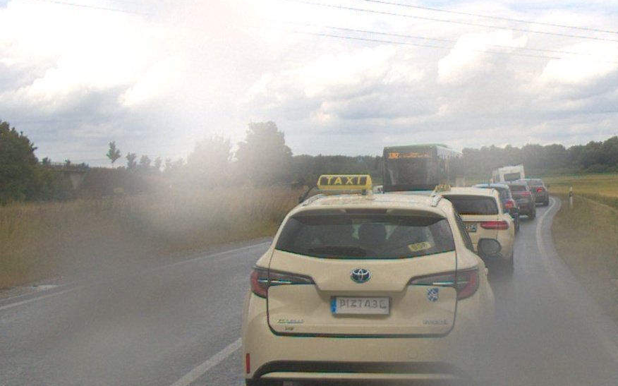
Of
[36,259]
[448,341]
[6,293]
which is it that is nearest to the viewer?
[448,341]

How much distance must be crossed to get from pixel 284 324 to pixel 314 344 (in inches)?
9.0

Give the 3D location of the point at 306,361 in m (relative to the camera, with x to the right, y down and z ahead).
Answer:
(-0.01, 1.00, 7.12)

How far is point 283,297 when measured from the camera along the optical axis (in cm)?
725

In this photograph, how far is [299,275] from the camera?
724 centimetres

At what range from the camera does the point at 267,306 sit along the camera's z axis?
7304 millimetres

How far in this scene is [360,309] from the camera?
23.5ft

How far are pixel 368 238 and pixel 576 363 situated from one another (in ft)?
9.42

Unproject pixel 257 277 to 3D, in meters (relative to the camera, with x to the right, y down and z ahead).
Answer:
(-0.33, 0.52, 7.44)

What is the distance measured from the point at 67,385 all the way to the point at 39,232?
2362cm

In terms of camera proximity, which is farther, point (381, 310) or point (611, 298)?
point (611, 298)

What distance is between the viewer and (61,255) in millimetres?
25195

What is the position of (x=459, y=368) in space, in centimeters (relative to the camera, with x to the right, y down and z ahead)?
(95, 105, 712)

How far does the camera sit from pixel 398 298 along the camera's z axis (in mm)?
7183

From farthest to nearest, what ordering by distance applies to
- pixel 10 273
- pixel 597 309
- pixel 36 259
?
pixel 36 259
pixel 10 273
pixel 597 309

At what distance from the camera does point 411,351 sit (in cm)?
706

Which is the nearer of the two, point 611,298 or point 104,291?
point 611,298

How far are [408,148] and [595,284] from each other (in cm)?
3405

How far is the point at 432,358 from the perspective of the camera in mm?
7046

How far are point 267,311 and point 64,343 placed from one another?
4777 millimetres

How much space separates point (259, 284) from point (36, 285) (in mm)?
11672

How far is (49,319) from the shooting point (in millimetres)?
13503
